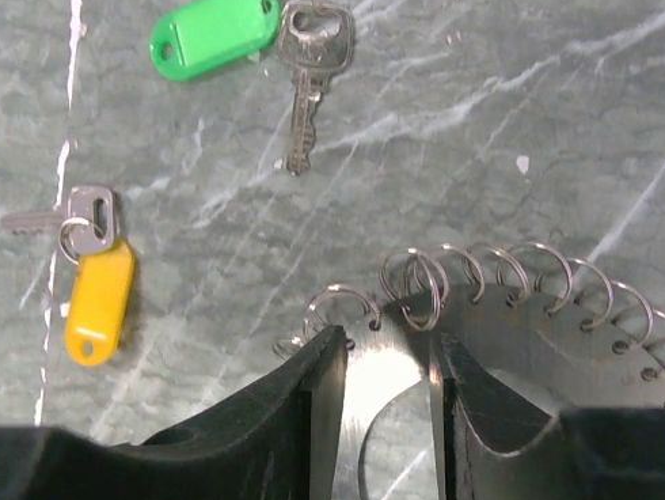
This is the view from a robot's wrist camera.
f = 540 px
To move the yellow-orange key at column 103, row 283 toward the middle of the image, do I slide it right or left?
right

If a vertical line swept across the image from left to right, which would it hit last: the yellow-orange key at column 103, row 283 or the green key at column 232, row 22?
the green key

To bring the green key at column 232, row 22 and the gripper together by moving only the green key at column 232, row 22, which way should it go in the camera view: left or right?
right

